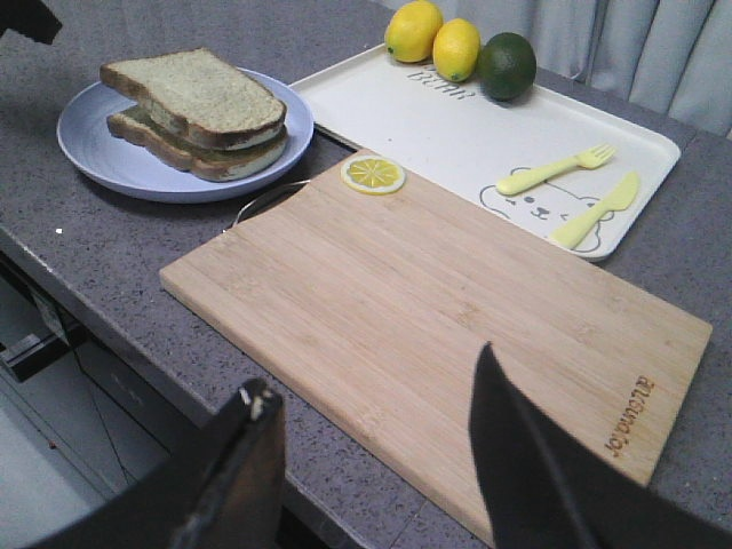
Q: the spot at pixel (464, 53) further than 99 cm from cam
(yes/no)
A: No.
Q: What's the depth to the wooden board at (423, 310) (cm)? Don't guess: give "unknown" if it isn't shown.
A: 39.7
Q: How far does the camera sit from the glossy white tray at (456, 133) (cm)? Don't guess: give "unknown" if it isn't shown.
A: 60.6
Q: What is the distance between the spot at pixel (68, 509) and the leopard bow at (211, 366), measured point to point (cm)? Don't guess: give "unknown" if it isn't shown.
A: unknown
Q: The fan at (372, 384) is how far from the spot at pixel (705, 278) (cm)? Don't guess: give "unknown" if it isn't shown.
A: unknown
